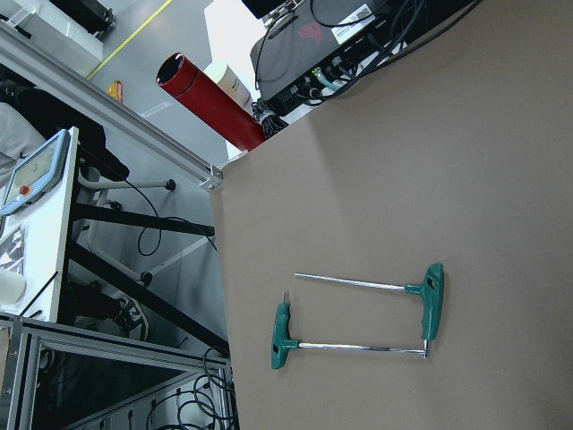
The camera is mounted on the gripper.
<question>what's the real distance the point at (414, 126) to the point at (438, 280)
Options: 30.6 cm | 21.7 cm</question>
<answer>21.7 cm</answer>
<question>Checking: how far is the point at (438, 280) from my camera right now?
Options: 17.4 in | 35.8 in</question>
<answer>17.4 in</answer>
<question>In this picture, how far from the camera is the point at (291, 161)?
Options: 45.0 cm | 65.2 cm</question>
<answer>65.2 cm</answer>
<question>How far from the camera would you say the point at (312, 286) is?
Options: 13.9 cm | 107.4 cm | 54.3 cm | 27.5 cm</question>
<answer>54.3 cm</answer>
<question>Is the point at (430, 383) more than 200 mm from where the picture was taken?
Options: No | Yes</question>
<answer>Yes</answer>
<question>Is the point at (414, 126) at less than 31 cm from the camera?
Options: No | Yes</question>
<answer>No</answer>
